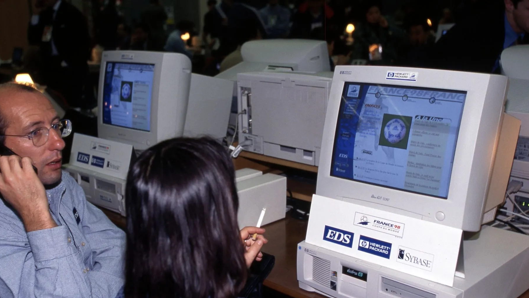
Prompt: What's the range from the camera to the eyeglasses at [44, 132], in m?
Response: 1.802m

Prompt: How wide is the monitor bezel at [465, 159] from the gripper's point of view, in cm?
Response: 37.1cm

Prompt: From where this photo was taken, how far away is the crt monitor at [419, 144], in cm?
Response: 166.6cm

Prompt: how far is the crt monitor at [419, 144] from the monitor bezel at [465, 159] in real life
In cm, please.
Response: 11.4cm

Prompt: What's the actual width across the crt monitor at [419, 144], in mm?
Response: 407mm

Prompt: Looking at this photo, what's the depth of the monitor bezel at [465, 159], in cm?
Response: 159.0cm

